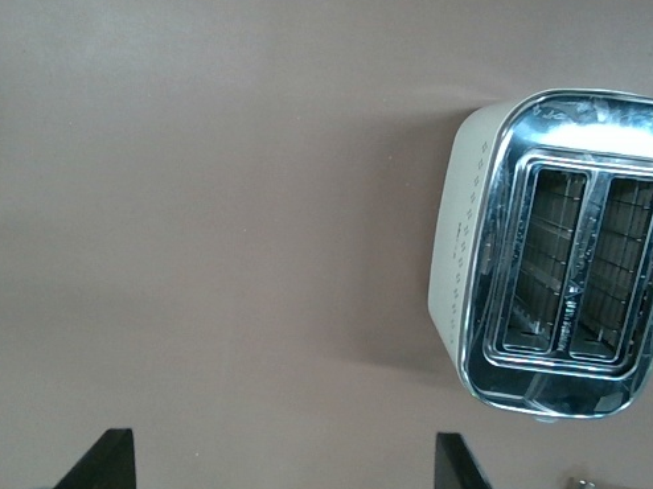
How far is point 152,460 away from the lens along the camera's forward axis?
0.625m

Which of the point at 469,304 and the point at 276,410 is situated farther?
the point at 276,410

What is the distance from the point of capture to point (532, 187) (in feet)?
1.204

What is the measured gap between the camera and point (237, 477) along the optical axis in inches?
24.63

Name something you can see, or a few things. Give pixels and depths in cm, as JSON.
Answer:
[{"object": "toaster", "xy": [571, 255], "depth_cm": 38.2}]

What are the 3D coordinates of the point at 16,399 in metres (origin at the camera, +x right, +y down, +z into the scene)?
(-0.380, 0.191, 0.615)

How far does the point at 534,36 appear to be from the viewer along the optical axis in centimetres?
52.0

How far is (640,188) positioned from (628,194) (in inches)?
0.57

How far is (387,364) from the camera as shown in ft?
1.938

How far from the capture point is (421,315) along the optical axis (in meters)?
0.578

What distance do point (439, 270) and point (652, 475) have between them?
390 millimetres

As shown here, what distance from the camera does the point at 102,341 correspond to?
0.597 m

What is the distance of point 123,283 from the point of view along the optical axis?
0.583 m

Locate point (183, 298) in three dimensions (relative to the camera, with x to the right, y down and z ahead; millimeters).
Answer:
(-164, 62, 583)

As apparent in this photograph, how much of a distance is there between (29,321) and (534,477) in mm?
634

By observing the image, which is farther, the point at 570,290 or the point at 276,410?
the point at 276,410

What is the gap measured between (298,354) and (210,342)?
10.3 centimetres

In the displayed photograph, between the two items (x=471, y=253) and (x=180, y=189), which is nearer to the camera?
(x=471, y=253)
